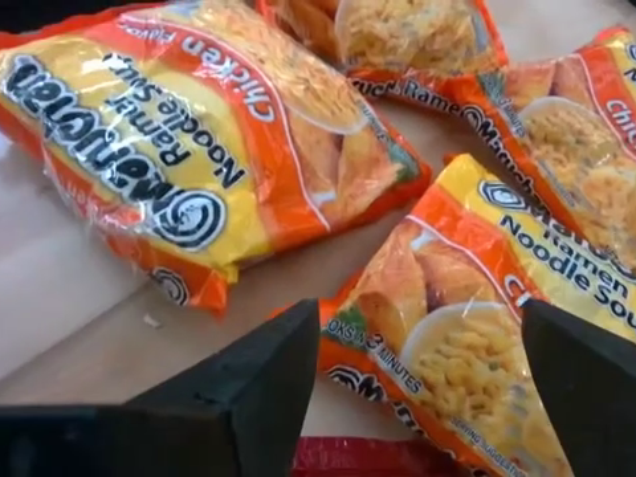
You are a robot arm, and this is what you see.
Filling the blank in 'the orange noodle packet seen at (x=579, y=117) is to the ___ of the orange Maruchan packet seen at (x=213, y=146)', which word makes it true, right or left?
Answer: right
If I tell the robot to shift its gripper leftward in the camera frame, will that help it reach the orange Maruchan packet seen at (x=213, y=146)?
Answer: yes
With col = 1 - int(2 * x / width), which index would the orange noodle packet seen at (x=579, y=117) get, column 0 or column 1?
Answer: column 0
